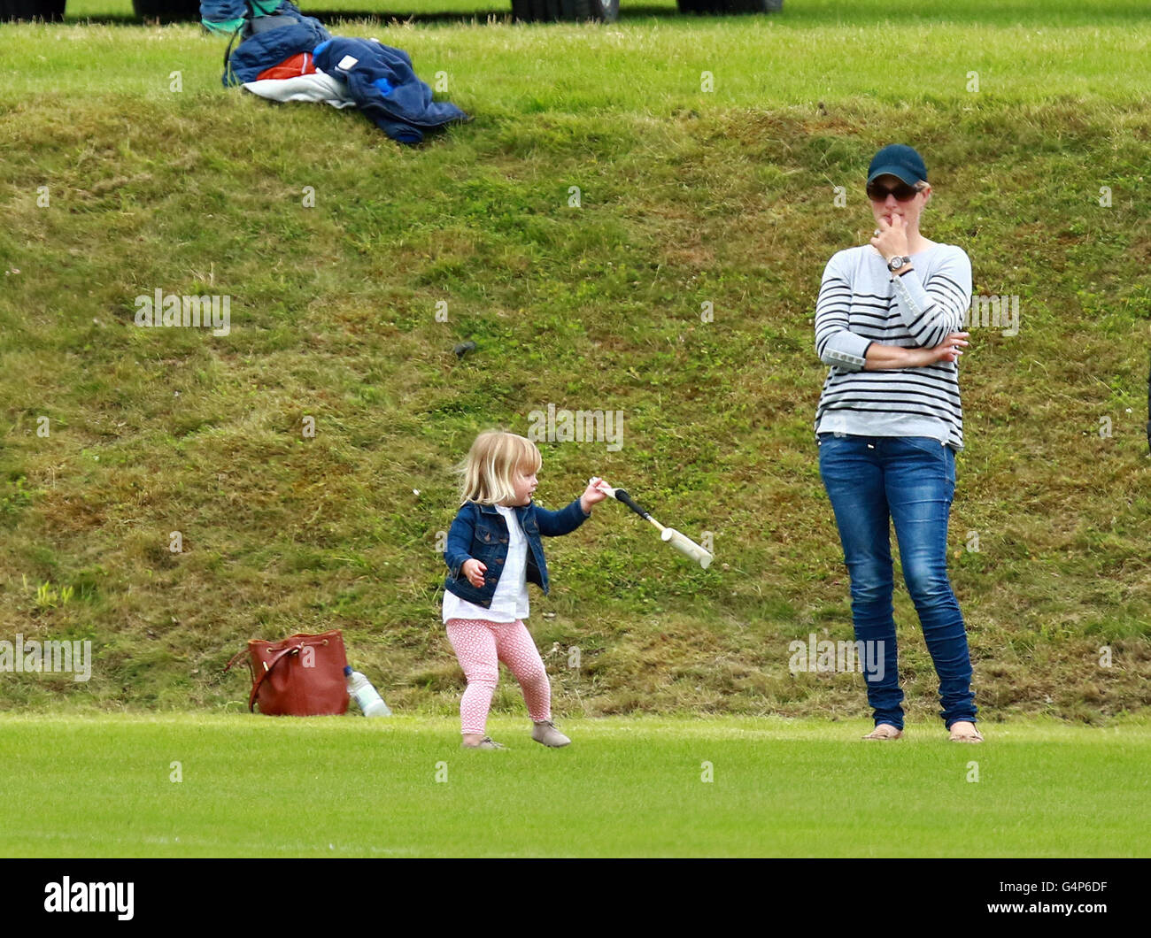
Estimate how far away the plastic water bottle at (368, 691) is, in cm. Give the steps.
Endpoints: (347, 666), (383, 717)
Actual size ≈ 37.9 cm
Size in pixels = √((383 - 347)² + (717 - 666)²) = 62 px
Focal length ≈ 1820 px
Distance from the camera = focal length · actual size / size in pixels = 1820 · 37.9 / 62 = 1112.5 cm
